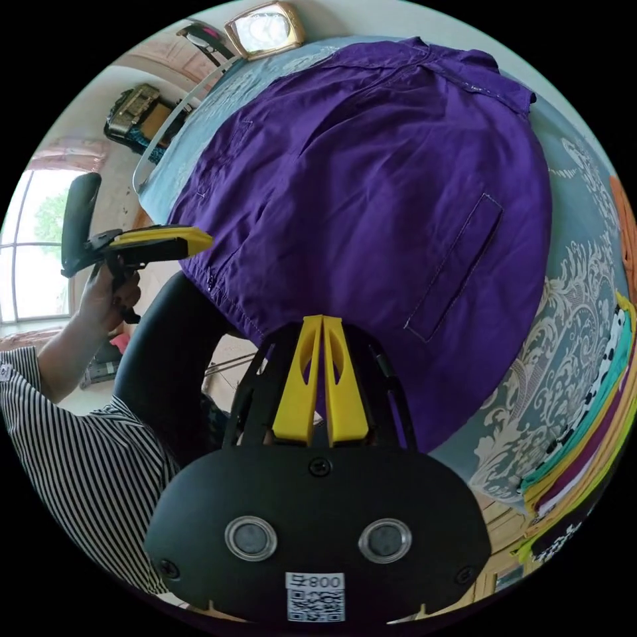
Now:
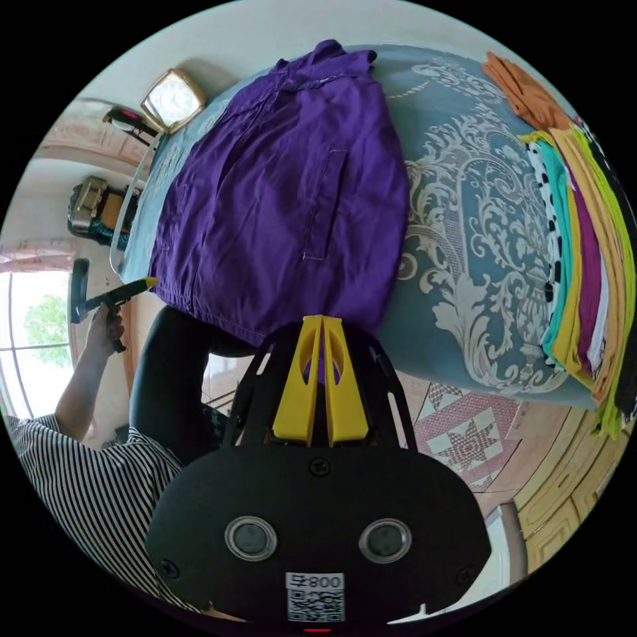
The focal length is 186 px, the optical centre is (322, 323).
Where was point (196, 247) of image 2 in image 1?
[246, 216]
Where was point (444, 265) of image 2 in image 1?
[511, 407]
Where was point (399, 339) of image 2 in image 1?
[441, 448]
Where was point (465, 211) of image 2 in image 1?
[552, 362]
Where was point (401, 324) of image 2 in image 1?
[451, 440]
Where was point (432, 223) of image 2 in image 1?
[527, 364]
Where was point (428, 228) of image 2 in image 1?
[522, 367]
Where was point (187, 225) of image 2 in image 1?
[239, 178]
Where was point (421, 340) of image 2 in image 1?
[456, 455]
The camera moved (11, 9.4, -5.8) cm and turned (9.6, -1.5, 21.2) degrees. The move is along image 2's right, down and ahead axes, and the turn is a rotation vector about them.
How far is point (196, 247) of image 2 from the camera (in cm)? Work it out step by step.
In image 1: (246, 216)
Lens distortion: too large to triangulate
Depth ≈ 32.0 cm
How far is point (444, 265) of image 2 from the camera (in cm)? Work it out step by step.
In image 1: (511, 407)
Lens distortion: too large to triangulate
Depth ≈ 17.4 cm
